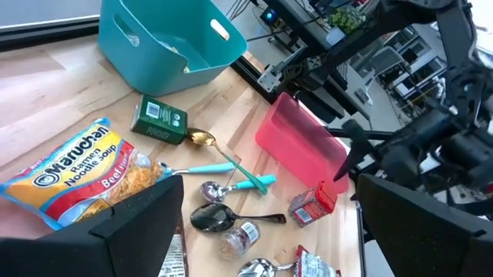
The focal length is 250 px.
Q: Would a leftward sideways sweep of the gripper, in the camera's view, be the direction that could clip the gold spoon at pixel x=201, y=137?
[A] no
[B] yes
A: [B] yes
Q: Counting everything to the gripper's left as seen by the camera, is the dark spoon at pixel x=212, y=218 one of the things counted?
[A] yes
[B] no
A: [A] yes
